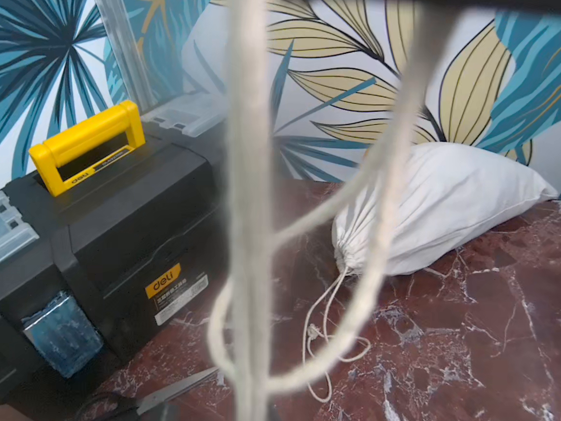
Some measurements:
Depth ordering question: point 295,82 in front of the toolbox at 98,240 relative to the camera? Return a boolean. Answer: False
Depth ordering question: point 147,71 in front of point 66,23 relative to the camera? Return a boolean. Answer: False
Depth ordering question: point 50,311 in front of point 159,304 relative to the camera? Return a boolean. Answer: True
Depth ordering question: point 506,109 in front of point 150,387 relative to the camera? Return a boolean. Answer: False
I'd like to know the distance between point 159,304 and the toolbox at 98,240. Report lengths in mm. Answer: 122 mm.
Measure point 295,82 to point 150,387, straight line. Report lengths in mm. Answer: 492 mm.
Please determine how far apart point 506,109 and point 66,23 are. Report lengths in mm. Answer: 688 mm.
